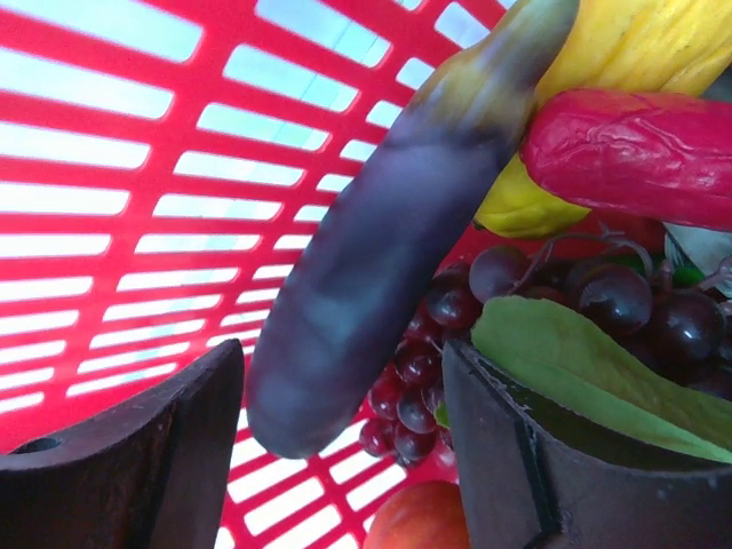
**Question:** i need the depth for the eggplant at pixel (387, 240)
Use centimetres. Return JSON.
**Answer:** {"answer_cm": 14.4}

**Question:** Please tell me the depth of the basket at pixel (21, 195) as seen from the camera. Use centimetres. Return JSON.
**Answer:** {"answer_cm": 10.5}

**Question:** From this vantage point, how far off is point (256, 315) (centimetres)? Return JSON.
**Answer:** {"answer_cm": 20.9}

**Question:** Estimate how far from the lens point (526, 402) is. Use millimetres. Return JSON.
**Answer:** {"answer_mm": 94}

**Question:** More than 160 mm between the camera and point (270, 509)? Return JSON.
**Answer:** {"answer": true}

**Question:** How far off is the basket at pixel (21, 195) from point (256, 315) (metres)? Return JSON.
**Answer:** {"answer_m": 0.114}

